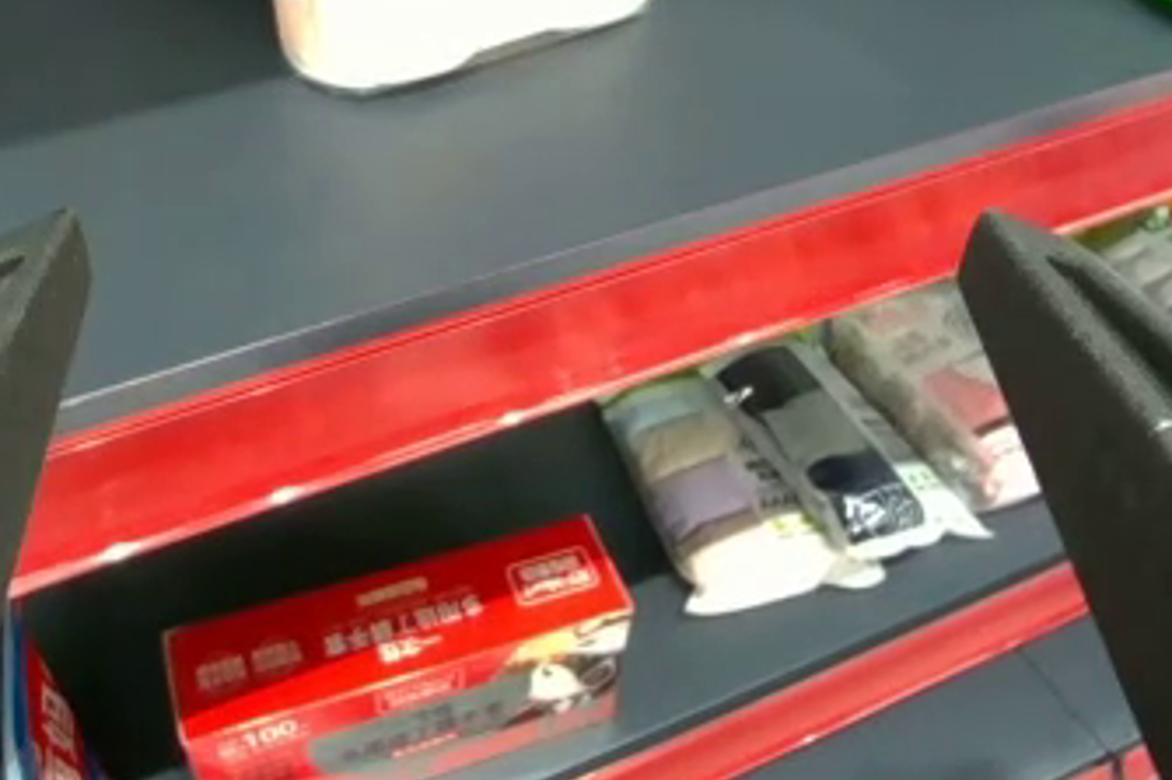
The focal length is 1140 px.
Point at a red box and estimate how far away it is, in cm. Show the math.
Pixel: (365, 683)
Opposite edges: (182, 741), (630, 601)
Span in pixels = √((630 - 182)² + (741 - 601)²) = 469 px
True span ≈ 24.1 cm
Depth = focal length × true span / span in pixels = 1140 × 24.1 / 469 = 58.6 cm
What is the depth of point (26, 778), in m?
0.526
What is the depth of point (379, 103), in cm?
43.1
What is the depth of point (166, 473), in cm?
32.9
